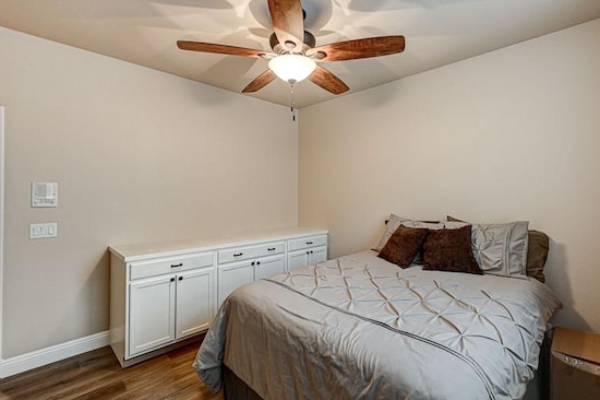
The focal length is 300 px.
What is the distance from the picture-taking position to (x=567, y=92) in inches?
88.9

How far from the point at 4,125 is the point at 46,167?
39 centimetres

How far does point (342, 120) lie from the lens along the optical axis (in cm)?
380

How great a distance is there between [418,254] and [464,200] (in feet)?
2.41

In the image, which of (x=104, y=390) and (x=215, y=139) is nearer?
(x=104, y=390)

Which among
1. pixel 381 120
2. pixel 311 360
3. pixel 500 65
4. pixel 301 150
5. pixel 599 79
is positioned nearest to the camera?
pixel 311 360

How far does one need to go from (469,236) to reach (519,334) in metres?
1.05

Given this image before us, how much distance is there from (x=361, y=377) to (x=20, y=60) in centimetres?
321

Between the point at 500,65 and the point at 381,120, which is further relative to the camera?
the point at 381,120

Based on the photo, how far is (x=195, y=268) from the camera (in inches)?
108

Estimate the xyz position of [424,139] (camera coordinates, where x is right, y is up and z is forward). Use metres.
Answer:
(1.28, 0.62, 3.06)

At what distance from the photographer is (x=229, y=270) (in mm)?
2962

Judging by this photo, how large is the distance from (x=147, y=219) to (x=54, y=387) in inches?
56.5

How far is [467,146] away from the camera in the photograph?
9.13 feet

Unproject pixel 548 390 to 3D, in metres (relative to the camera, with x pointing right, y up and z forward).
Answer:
(1.68, -1.29, 2.04)

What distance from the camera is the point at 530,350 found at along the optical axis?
150 cm

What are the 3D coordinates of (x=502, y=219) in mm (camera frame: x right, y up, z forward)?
(1750, -164, 2586)

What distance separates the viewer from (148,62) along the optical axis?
282cm

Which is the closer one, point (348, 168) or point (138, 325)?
point (138, 325)

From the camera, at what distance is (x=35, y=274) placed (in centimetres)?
240

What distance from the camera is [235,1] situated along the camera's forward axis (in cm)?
192

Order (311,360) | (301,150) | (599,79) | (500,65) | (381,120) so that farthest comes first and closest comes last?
(301,150), (381,120), (500,65), (599,79), (311,360)

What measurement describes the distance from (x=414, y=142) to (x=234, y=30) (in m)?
2.04
